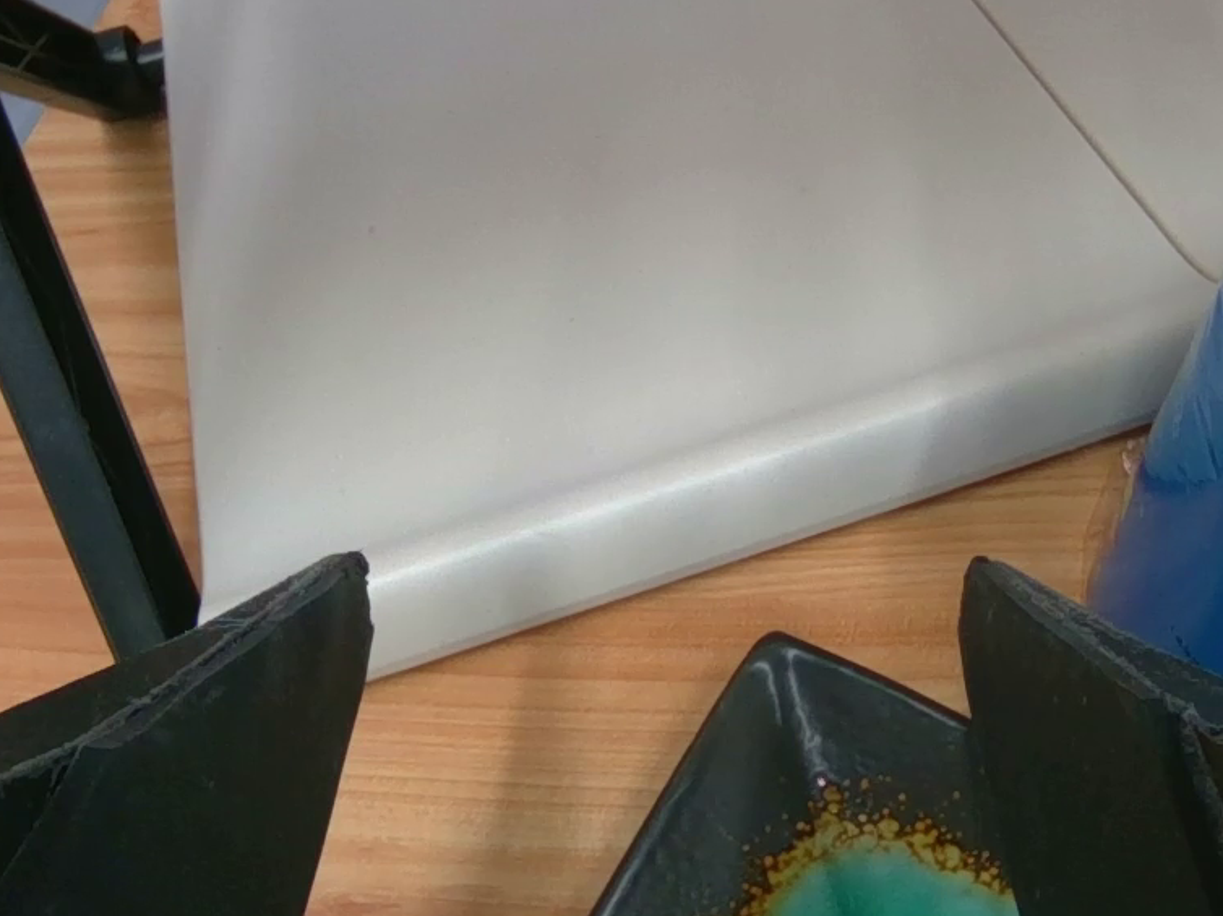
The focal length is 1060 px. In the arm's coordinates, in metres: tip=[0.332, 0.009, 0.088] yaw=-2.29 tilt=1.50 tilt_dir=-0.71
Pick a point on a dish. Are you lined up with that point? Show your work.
Dish: pixel (847, 911)
Where the gripper would land if lowered vertically: (695, 733)
Gap right in the picture ≈ 0.026 m
Gap up in the picture ≈ -0.029 m
Picture right, in the arm's axes = (cos(yaw), sin(yaw)) = (cos(-2.29), sin(-2.29)) = (-0.659, -0.752)
Picture up, in the arm's axes = (-sin(yaw), cos(yaw)) = (0.752, -0.659)
Move = gap right × picture right + gap up × picture up = 0.026 × (-0.659, -0.752) + (-0.029) × (0.752, -0.659) = (-0.039, 0.000) m
New position = tip + move = (0.332, 0.009) + (-0.039, 0.000) = (0.293, 0.009) m
Distance to move = √((-0.039)² + 0.000²) = 0.039 m
Lined up (within 0.02 m)? 0.039 ≥ 0.02, so no
